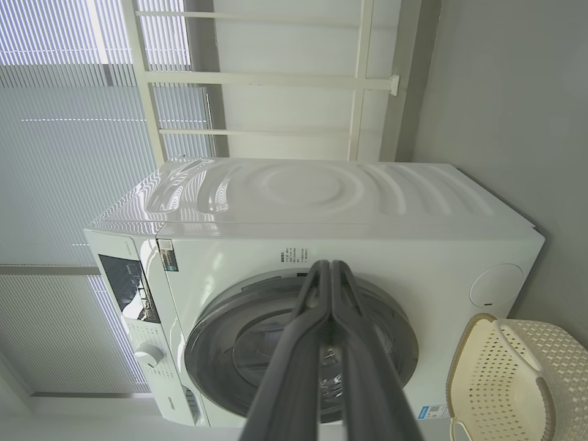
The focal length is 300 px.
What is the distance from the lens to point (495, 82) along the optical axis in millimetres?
656

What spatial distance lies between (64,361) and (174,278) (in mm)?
2287

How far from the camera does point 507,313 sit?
1.835ft

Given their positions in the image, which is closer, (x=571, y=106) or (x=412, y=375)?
(x=571, y=106)

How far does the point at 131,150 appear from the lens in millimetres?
1406

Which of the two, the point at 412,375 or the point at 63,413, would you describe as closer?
the point at 412,375

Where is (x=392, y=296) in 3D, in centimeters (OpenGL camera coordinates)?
(18.2, -14.1, -53.8)

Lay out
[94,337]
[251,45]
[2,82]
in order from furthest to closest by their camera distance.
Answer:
[94,337] → [2,82] → [251,45]

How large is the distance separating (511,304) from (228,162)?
2.296 feet

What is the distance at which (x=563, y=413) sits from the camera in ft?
1.085

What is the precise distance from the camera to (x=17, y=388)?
222.6cm

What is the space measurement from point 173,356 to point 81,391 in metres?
2.316

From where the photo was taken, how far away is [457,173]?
715mm

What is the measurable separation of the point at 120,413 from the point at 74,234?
1427mm

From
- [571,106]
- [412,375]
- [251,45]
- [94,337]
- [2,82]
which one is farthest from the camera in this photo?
[94,337]

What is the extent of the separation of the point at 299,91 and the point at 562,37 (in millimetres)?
822

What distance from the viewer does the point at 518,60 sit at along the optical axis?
575 millimetres

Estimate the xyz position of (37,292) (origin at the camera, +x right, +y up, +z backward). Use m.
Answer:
(-1.515, -0.426, -1.847)

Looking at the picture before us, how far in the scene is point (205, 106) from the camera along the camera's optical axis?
1.232m

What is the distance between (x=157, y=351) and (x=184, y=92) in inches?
38.68

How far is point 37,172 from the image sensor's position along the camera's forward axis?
1489 mm

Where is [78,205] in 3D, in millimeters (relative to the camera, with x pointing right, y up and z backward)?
(-1063, 74, -1553)

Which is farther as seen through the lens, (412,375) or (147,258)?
(412,375)
